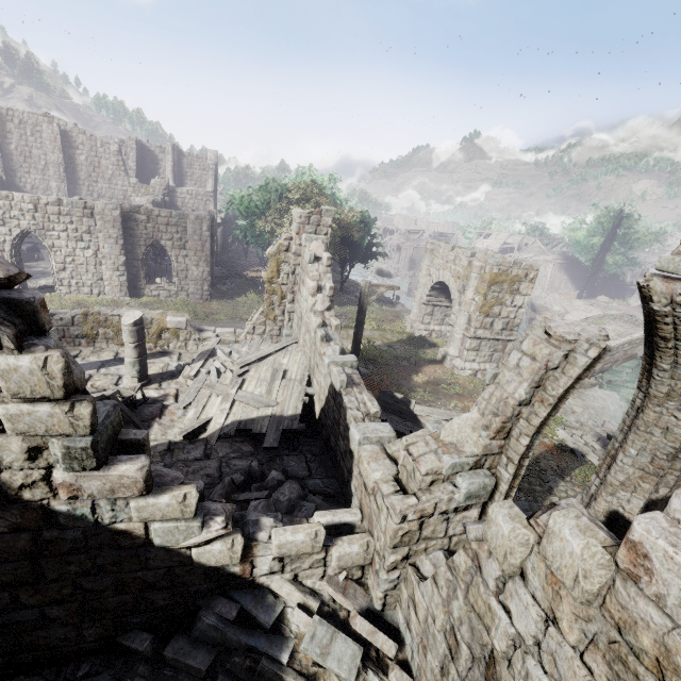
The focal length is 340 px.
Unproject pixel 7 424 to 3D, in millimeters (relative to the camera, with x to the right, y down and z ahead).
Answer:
(-2884, 724, 2953)

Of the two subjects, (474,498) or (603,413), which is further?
(603,413)

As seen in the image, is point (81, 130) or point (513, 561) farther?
point (81, 130)

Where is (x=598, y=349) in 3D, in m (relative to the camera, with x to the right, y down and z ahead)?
(3.04, 0.11, 4.01)

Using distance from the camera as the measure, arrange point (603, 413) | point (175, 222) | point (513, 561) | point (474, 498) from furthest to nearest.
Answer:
point (175, 222)
point (603, 413)
point (474, 498)
point (513, 561)

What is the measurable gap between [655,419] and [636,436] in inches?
16.6

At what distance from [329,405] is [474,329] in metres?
11.1

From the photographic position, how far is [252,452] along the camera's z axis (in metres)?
8.35

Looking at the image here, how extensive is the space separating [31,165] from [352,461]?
1785 inches

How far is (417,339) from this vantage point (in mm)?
21250

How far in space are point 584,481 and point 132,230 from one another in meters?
25.7

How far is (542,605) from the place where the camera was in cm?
258

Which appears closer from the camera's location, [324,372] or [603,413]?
[324,372]

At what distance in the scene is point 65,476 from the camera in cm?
329

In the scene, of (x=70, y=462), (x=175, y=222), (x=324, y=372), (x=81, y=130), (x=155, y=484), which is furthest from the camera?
(x=81, y=130)

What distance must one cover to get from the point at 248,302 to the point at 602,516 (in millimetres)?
22504

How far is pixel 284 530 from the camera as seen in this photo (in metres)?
4.49

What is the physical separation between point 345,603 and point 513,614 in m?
2.74

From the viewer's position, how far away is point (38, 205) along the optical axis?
1952cm

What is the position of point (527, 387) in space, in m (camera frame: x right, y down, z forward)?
(2.37, 0.60, 4.31)

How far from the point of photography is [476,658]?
3258 mm

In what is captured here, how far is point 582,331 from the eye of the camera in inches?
170

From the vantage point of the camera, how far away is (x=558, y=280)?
2152 inches
